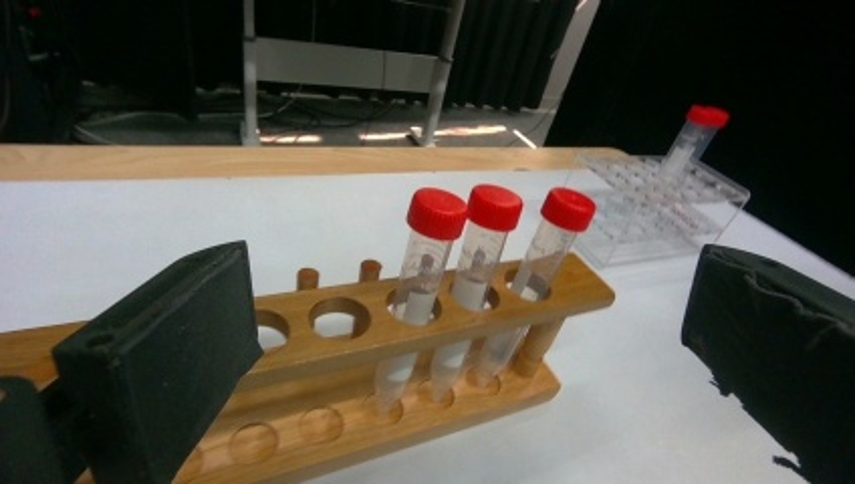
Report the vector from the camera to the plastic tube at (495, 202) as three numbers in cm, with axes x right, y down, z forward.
[2.5, -1.5, 16.2]
